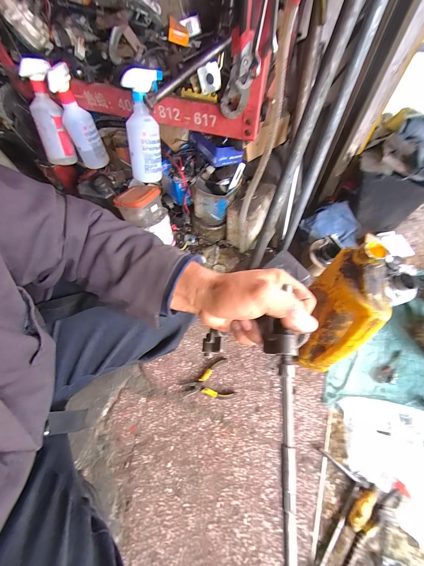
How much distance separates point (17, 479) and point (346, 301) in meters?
0.498

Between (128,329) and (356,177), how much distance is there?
0.925 meters

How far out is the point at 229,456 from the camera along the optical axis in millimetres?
523

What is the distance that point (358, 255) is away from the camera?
44.5cm

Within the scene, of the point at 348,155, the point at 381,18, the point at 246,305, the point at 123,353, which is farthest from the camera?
the point at 348,155

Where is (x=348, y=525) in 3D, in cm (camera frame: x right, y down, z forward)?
(27.9, 49.5, 45.2)

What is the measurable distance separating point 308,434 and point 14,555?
0.544 metres

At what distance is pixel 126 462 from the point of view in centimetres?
52.4

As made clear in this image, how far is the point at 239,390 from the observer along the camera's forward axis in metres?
0.586

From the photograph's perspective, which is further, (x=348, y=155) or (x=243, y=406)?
(x=348, y=155)

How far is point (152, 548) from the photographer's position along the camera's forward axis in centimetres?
45.5

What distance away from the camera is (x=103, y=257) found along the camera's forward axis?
0.824ft

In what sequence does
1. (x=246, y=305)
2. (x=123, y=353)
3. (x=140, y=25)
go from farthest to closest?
(x=140, y=25) → (x=123, y=353) → (x=246, y=305)

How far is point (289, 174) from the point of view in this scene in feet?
1.805

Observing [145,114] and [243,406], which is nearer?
[145,114]

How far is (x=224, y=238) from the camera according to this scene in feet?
2.599

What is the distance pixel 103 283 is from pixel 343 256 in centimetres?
47.1

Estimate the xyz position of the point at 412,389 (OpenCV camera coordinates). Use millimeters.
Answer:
(522, 279, 579)

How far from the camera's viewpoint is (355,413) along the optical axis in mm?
553

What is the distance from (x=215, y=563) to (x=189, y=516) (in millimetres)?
88

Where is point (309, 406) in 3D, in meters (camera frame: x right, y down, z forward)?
(0.249, 0.316, 0.567)

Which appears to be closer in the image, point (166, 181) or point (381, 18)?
point (381, 18)

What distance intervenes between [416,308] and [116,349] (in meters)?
0.847
